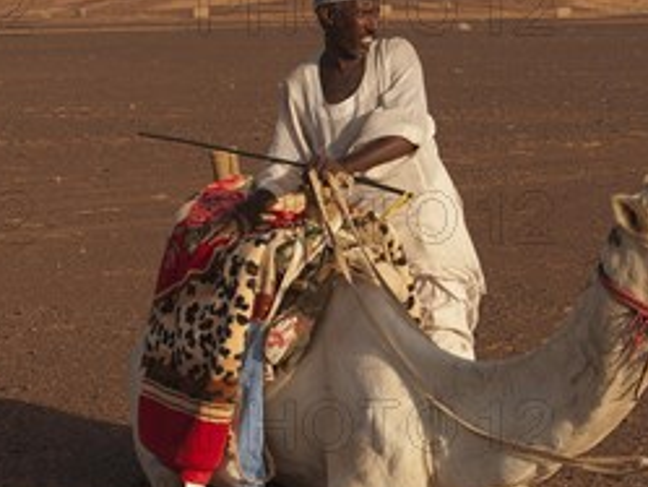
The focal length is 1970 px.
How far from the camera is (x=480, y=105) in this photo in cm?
2823

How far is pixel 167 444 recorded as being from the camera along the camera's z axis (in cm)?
679

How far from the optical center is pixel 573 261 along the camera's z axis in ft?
44.2

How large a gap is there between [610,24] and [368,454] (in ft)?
192

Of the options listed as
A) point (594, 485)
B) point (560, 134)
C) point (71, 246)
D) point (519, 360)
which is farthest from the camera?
point (560, 134)

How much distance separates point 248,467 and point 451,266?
968 millimetres

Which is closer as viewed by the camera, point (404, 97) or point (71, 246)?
point (404, 97)

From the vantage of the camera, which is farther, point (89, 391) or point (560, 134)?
point (560, 134)

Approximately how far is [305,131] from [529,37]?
150ft

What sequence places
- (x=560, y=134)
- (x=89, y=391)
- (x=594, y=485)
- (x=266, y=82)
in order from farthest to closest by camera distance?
(x=266, y=82) > (x=560, y=134) > (x=89, y=391) > (x=594, y=485)

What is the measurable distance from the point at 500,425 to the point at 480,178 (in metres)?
13.5

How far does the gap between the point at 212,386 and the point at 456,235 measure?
982mm

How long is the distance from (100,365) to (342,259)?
402 cm

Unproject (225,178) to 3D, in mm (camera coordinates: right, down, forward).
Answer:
(-359, -237, 7222)

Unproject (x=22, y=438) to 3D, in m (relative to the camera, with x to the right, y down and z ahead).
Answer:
(-1.30, 0.84, 8.59)

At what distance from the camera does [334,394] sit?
20.7 feet

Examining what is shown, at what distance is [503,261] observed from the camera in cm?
1349

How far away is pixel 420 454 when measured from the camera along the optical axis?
600 centimetres

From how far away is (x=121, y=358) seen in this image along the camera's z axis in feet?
33.7

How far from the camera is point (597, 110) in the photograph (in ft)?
89.0

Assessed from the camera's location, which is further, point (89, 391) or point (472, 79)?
point (472, 79)

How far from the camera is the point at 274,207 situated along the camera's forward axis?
658 centimetres

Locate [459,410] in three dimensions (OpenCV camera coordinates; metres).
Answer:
(0.41, 0.50, 5.89)
